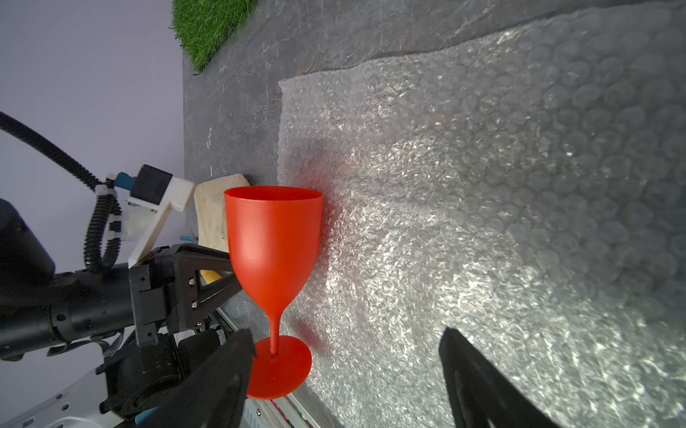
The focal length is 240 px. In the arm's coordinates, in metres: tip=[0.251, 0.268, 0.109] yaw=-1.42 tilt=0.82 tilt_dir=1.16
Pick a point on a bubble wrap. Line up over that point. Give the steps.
Bubble wrap: at (494, 156)
Going straight down, the gripper lands at: (437, 281)
Error right in the image ≈ 0.030 m
Error up in the image ≈ 0.077 m
Image right, in the arm's axes = (cos(yaw), sin(yaw)) = (cos(-1.42), sin(-1.42)) = (0.150, -0.989)
Image up, in the arm's axes = (-sin(yaw), cos(yaw)) = (0.989, 0.150)
Move = error right * image right + error up * image up = 0.030 * (0.150, -0.989) + 0.077 * (0.989, 0.150) = (0.081, -0.018) m
Target = tip + move = (0.251, 0.268) + (0.081, -0.018) = (0.332, 0.250) m
Length of the move = sqrt(0.081^2 + (-0.018)^2) = 0.083 m
Already lined up (within 0.02 m)? 0.083 >= 0.02, so no
